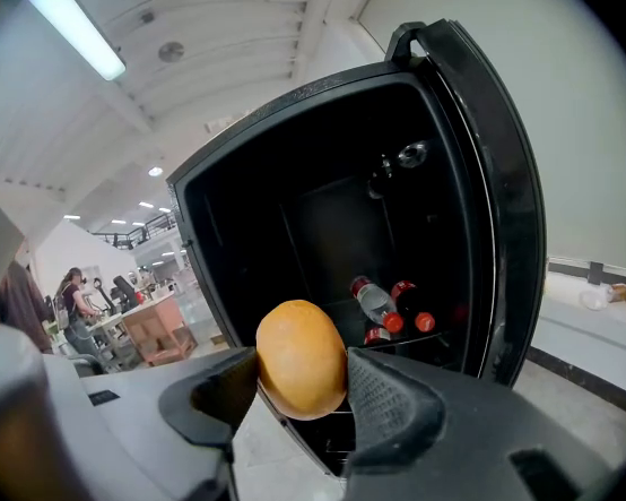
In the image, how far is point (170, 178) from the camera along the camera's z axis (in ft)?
0.712

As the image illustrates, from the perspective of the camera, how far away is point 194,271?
0.761ft

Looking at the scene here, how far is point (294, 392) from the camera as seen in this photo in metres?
0.079

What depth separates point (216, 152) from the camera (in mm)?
196

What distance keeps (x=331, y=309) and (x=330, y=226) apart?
0.260 metres

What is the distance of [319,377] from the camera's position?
0.083 meters

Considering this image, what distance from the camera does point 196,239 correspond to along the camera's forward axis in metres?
0.224

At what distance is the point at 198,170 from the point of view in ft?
0.676

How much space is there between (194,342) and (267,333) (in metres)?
2.648

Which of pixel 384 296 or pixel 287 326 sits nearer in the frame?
pixel 287 326

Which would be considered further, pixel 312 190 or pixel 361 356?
pixel 312 190

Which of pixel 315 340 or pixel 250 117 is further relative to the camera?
pixel 250 117

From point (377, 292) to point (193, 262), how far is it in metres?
0.374

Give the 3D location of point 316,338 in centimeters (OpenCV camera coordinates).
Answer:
(0.3, 5.3, 9.4)

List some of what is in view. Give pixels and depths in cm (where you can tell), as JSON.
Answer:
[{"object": "fridge door", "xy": [498, 198]}, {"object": "orange bun", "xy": [301, 360], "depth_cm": 8.6}]

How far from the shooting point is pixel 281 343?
0.297 feet

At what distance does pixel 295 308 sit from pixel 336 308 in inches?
17.71

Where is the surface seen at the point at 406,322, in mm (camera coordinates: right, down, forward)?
(177, 133, 285)
